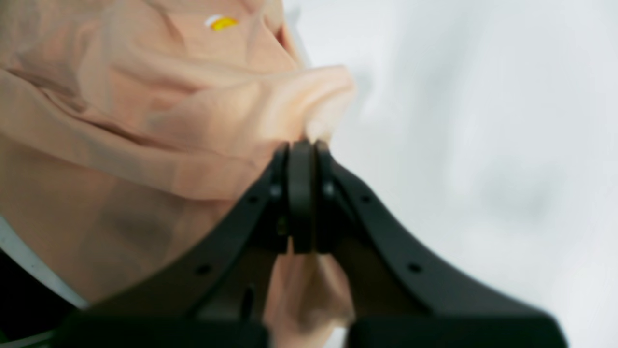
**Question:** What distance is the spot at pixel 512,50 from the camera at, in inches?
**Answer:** 7.5

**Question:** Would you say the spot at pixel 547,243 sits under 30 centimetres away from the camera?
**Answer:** Yes.

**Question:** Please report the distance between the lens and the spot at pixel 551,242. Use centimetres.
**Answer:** 18.0

